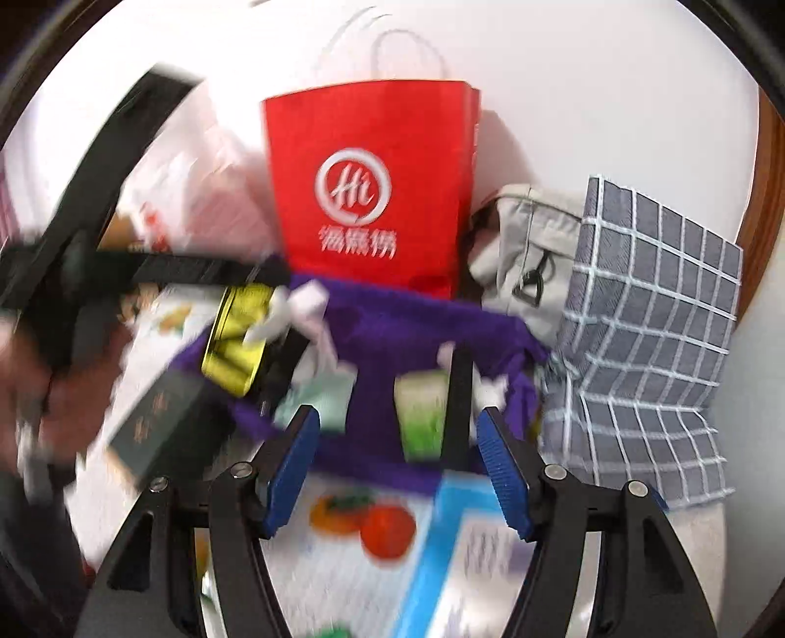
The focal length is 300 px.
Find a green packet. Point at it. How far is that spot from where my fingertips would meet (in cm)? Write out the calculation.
Where the fingertips would meet: at (401, 417), depth: about 12.9 cm
Green packet: at (421, 393), depth: about 25.4 cm
Forward = object depth - fingertip depth = 25.4 - 12.9 = 12.5 cm
Right of the fingertips: about 1.8 cm
Down from the fingertips: about 1.4 cm
Total distance = sqrt(forward^2 + right^2 + down^2) = sqrt(12.5^2 + 1.8^2 + 1.4^2) = 12.7 cm
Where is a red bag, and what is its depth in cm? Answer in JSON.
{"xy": [372, 165], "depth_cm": 27.1}
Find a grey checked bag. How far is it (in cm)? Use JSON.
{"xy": [650, 311], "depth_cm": 21.4}
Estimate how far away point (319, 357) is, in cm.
26.3
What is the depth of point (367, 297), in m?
0.362
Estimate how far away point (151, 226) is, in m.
0.286
